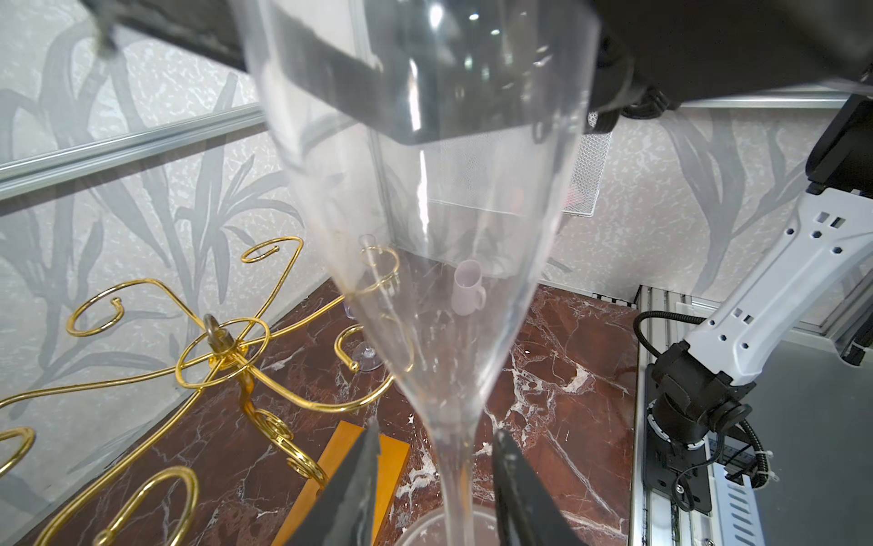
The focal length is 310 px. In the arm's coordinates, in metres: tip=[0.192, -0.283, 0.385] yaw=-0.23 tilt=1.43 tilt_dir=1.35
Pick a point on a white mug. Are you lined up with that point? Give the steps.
White mug: pixel (468, 292)
Going straight down, the gripper lands at: (432, 449)
Offset right in the picture ≈ 0.013 m
Offset up in the picture ≈ 0.007 m
Picture right, in the arm's axes = (cos(yaw), sin(yaw)) = (cos(-0.23), sin(-0.23)) = (0.974, -0.228)
Picture up, in the arm's axes = (-sin(yaw), cos(yaw)) = (0.228, 0.974)
Move = offset right × picture right + offset up × picture up = 0.013 × (0.974, -0.228) + 0.007 × (0.228, 0.974) = (0.014, 0.004) m
New position = tip + move = (0.192, -0.283) + (0.014, 0.004) = (0.206, -0.279) m
Length of the move = √(0.014² + 0.004²) = 0.015 m
Lined up (within 0.02 m)? 0.015 < 0.02, so yes
